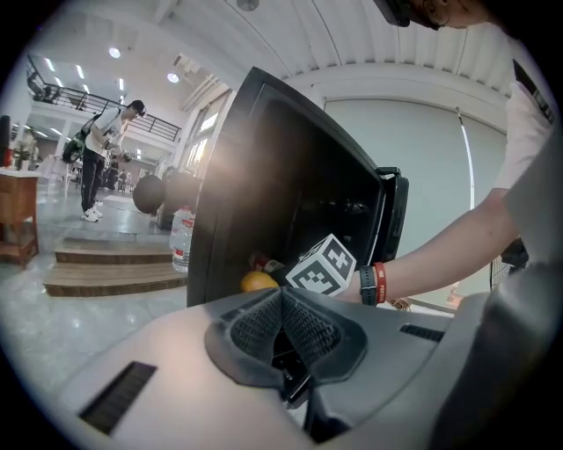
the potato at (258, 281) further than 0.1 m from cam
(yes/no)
Yes
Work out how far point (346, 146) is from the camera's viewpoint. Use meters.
0.21 m
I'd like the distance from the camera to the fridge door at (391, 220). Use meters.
0.27 m
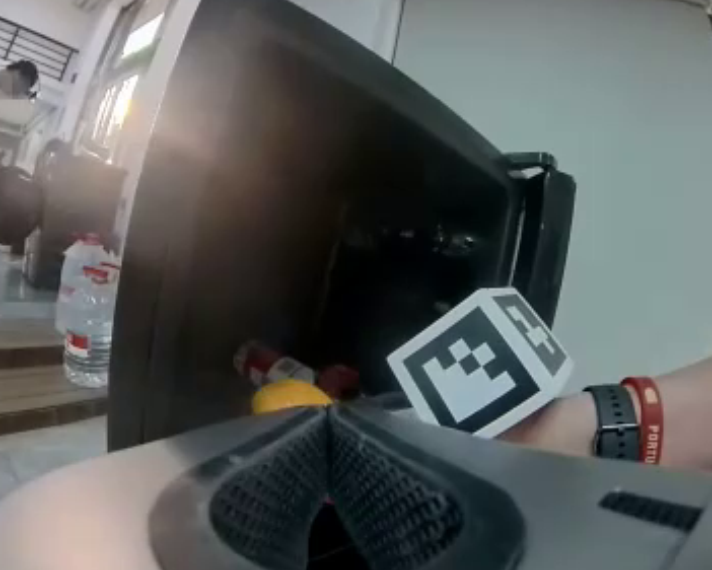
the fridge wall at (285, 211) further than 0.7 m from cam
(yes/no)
No
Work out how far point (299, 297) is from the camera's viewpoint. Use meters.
0.55 m
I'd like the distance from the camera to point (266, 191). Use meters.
0.47 m
